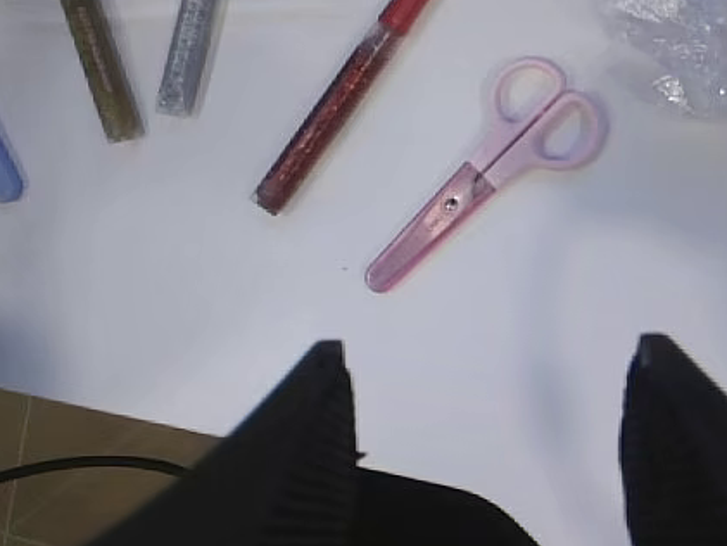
> my fingertips and the pink scissors located at (484, 168), less than 40 centimetres apart? Return a boolean.
true
